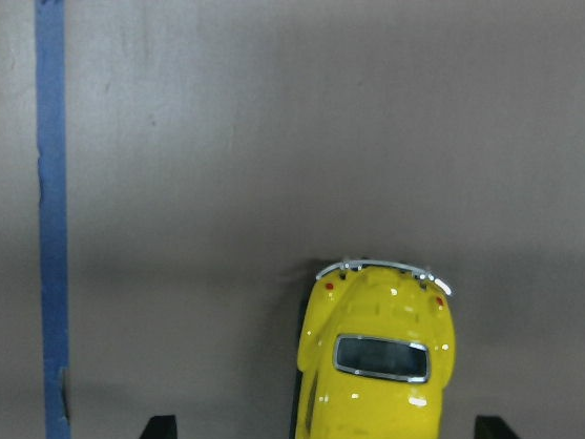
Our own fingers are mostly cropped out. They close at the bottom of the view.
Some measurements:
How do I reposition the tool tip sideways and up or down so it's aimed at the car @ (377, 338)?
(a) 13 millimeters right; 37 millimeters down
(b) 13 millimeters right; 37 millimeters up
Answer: (b) 13 millimeters right; 37 millimeters up
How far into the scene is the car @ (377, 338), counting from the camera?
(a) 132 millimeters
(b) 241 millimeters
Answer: (a) 132 millimeters
